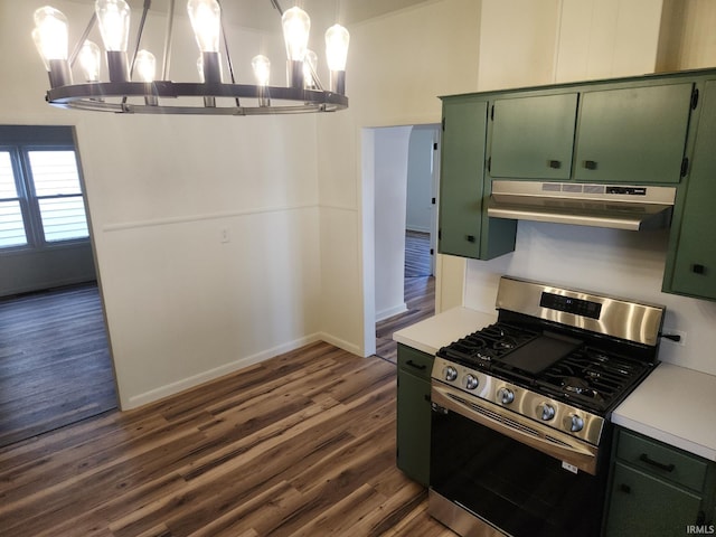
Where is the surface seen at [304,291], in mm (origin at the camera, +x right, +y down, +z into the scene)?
(-528, 228, 4566)

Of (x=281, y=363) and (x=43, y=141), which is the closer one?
(x=281, y=363)

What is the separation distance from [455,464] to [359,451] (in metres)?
0.96

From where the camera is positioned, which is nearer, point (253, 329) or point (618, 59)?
point (618, 59)

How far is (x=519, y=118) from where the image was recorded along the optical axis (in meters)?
2.22

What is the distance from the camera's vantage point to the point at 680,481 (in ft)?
5.49

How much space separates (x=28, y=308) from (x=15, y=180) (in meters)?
1.84

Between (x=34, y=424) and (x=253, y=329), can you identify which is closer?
(x=34, y=424)

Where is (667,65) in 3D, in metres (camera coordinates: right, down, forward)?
(1.35, -0.88, 2.00)

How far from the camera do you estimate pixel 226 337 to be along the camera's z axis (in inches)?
160

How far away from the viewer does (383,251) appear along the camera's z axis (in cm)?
519

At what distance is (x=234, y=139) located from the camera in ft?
12.5

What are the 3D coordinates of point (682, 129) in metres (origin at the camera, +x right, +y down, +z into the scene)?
(1.26, -0.54, 1.77)

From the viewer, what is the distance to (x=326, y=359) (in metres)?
4.39

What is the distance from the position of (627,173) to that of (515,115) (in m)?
0.58

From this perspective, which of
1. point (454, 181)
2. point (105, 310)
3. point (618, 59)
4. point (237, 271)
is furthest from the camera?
point (237, 271)

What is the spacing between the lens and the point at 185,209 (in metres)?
3.62

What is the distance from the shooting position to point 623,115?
6.27 feet

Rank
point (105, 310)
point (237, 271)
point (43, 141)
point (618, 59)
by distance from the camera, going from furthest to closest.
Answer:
point (43, 141) > point (237, 271) > point (105, 310) > point (618, 59)

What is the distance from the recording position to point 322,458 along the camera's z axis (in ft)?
9.87

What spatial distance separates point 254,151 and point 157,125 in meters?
0.82

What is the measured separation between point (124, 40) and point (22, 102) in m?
2.16

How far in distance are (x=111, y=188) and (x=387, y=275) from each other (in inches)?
118
